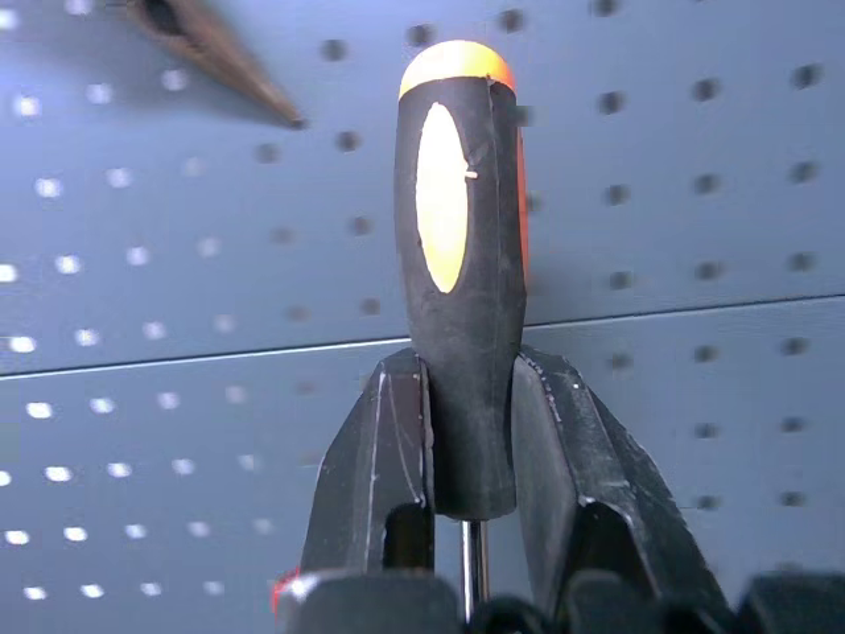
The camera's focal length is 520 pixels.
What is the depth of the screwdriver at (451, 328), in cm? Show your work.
Actual size ≈ 1.9 cm
Edge pixels: (410, 330), (521, 325)
Apparent size = sqrt((521 - 410)^2 + (330 - 325)^2) = 111 px
Depth = focal length * actual size / apparent size = 520 * 1.9 / 111 = 8.9 cm
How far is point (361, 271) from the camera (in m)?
0.167
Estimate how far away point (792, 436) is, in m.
0.171
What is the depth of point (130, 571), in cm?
19.0
